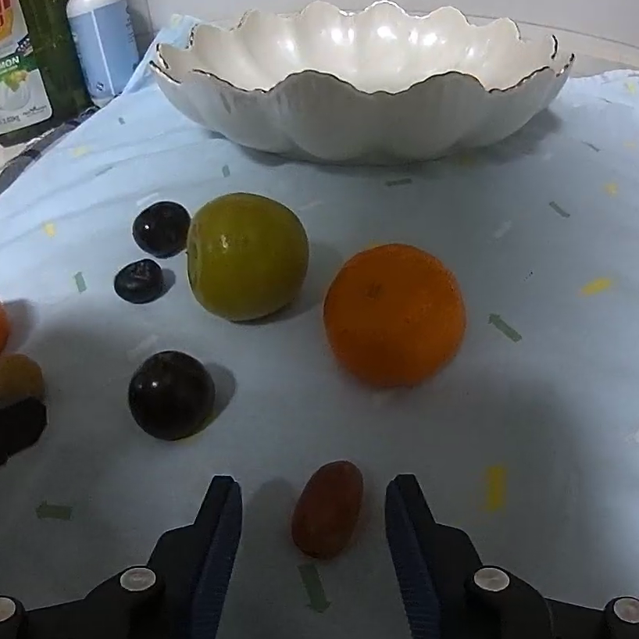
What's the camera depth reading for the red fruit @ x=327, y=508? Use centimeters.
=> Approx. 12.5cm
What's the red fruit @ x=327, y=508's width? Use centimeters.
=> Approx. 1.8cm
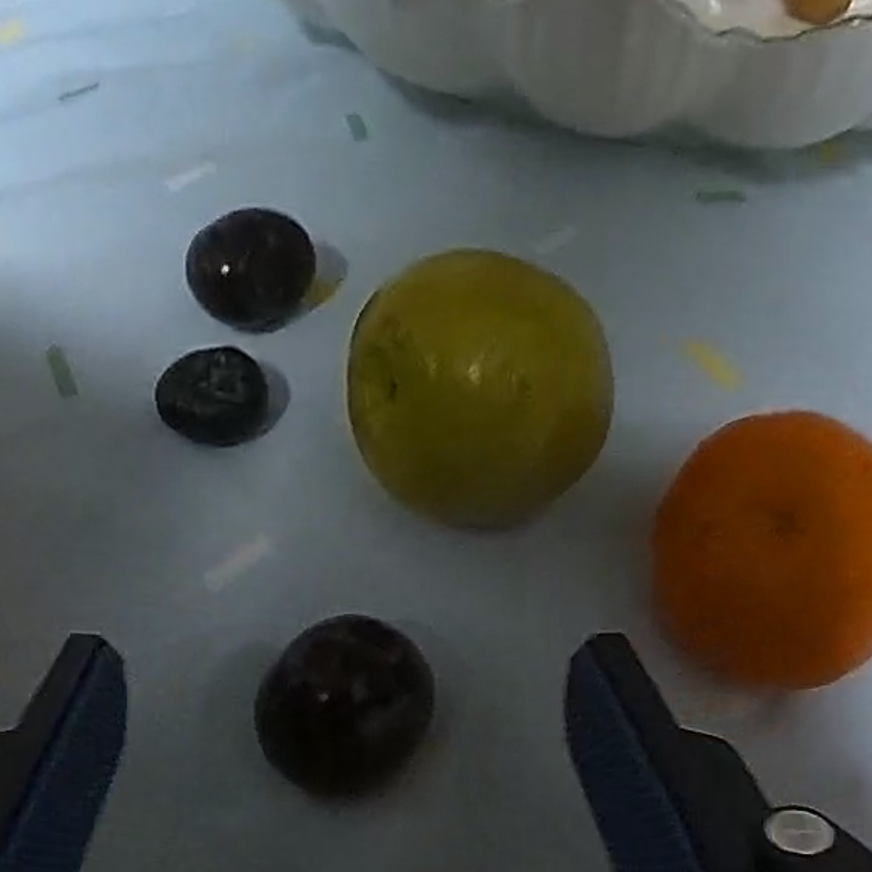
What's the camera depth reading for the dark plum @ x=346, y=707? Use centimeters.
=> Approx. 12.7cm
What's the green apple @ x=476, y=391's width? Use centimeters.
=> Approx. 4.6cm
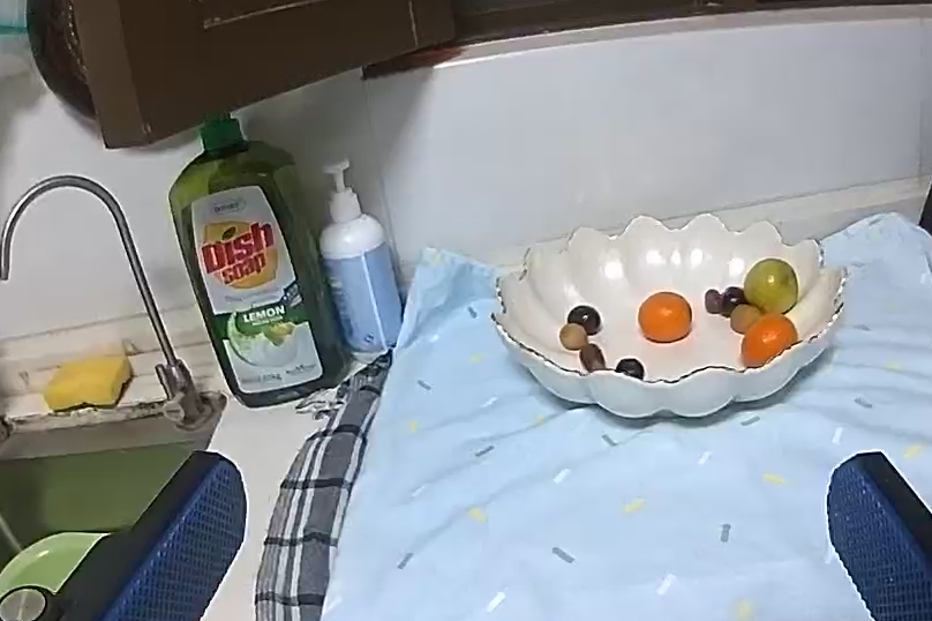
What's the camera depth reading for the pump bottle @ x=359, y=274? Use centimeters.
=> Approx. 59.9cm
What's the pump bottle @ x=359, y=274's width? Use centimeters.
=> Approx. 6.1cm
